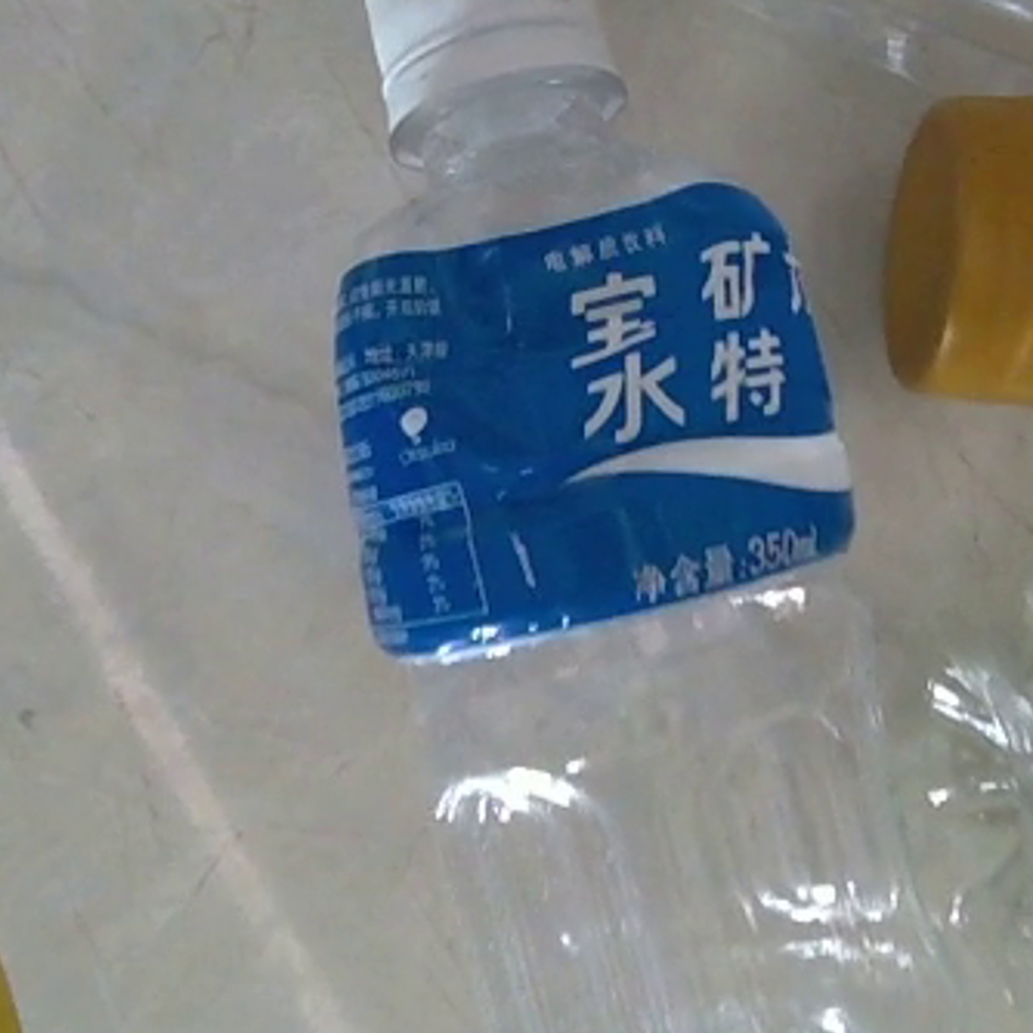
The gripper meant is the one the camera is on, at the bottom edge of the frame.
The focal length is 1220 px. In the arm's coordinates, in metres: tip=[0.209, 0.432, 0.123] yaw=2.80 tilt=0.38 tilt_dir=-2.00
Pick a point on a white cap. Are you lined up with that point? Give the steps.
White cap: pixel (484, 1)
Spot straight below the gripper: (551, 821)
Gap right in the image ~ -0.007 m
Gap up in the image ~ 0.098 m
Image right, in the arm's axes = (cos(yaw), sin(yaw)) = (cos(2.80), sin(2.80)) = (-0.942, 0.335)
Image up, in the arm's axes = (-sin(yaw), cos(yaw)) = (-0.335, -0.942)
Move = gap right * image right + gap up * image up = -0.007 * (-0.942, 0.335) + 0.098 * (-0.335, -0.942) = (-0.026, -0.095) m
New position = tip + move = (0.209, 0.432) + (-0.026, -0.095) = (0.183, 0.337) m
Distance to move = sqrt((-0.026)**2 + (-0.095)**2) = 0.098 m
Lined up (within 0.02 m)? 0.098 >= 0.02, so no
